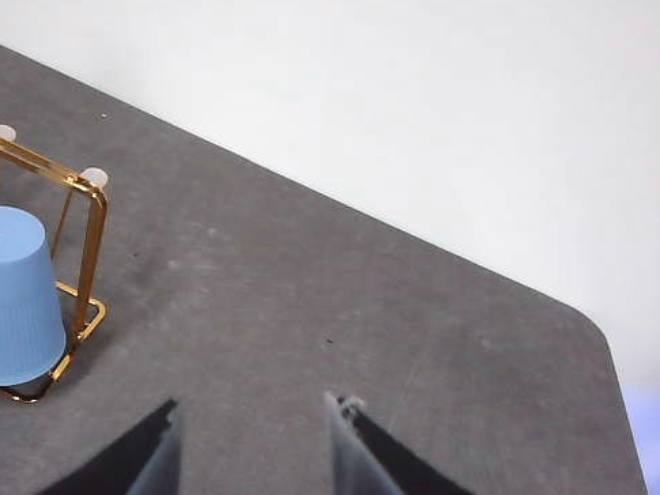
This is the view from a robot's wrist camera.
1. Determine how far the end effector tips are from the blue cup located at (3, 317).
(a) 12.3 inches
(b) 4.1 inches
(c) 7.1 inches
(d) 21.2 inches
(a) 12.3 inches
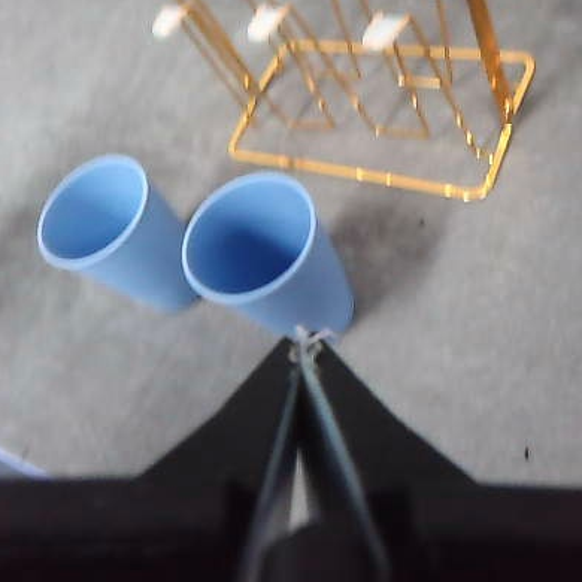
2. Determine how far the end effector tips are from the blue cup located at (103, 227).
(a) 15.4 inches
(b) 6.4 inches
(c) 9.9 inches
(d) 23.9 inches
(a) 15.4 inches
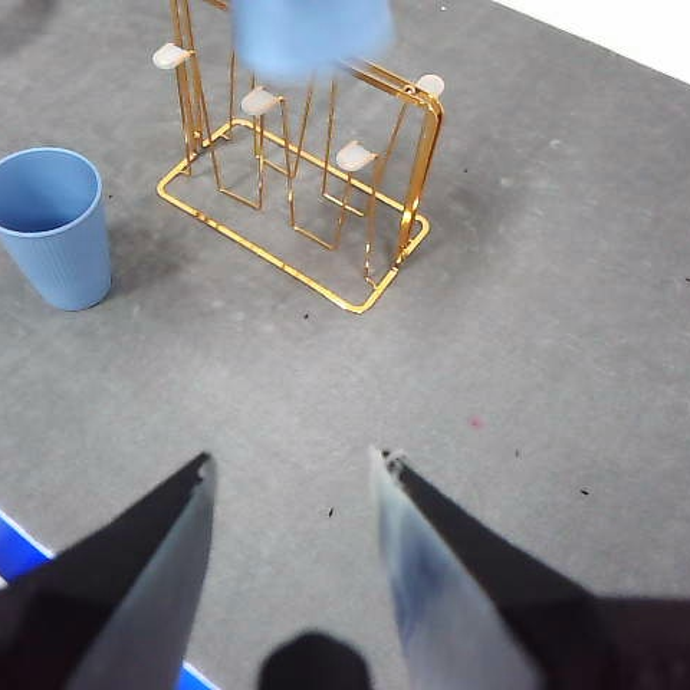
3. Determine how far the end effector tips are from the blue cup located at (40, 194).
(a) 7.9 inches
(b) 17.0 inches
(b) 17.0 inches
